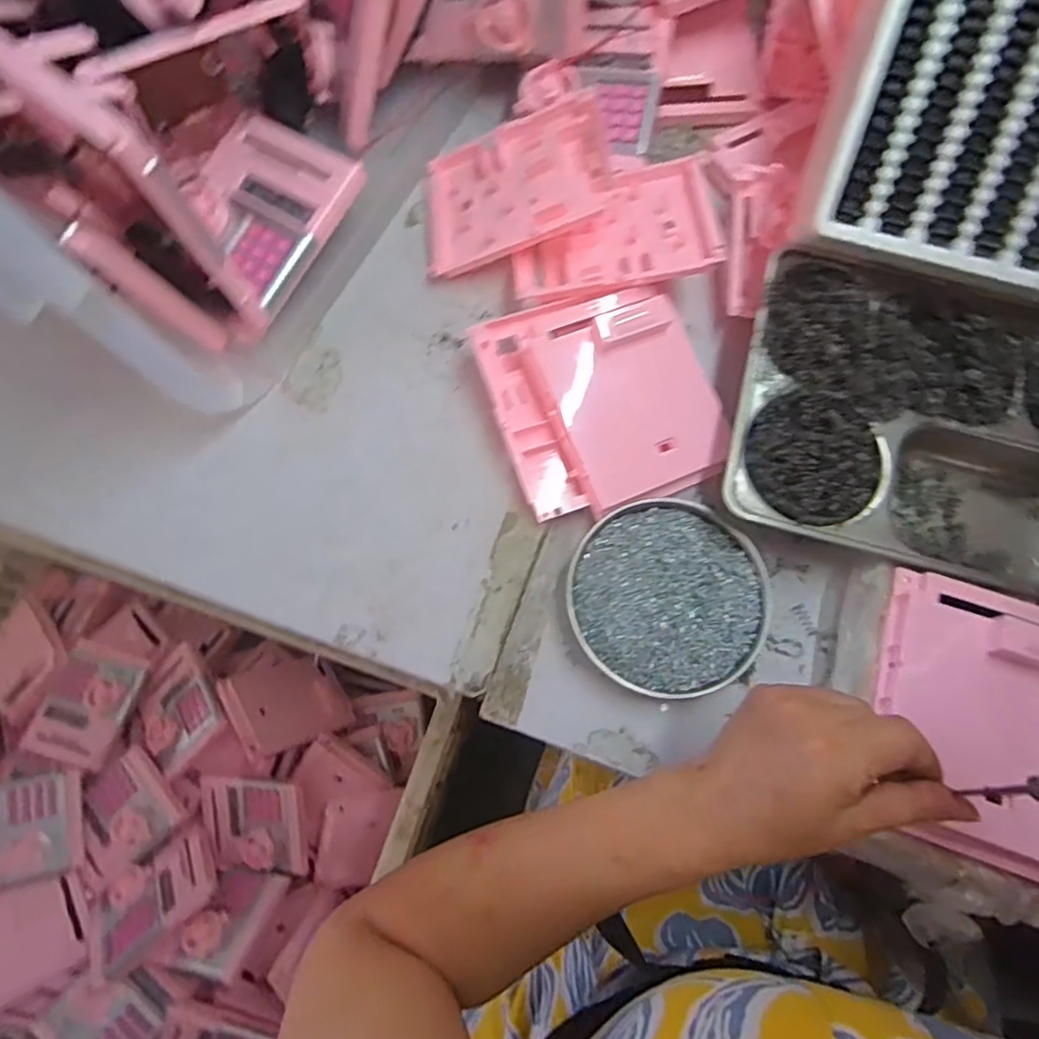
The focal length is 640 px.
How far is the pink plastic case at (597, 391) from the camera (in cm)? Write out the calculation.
Endpoints: (569, 302), (635, 501)
Real size ≈ 15.6 cm
Apparent size = √((635 − 569)² + (501 − 302)²) = 210 px
Distance from the camera = focal length × real size / apparent size = 640 × 15.6 / 210 = 47.5 cm
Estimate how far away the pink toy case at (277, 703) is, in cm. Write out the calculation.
Endpoints: (229, 723), (336, 679)
Real size ≈ 17.1 cm
Apparent size = √((336 − 229)² + (723 − 679)²) = 116 px
Distance from the camera = focal length × real size / apparent size = 640 × 17.1 / 116 = 94.3 cm
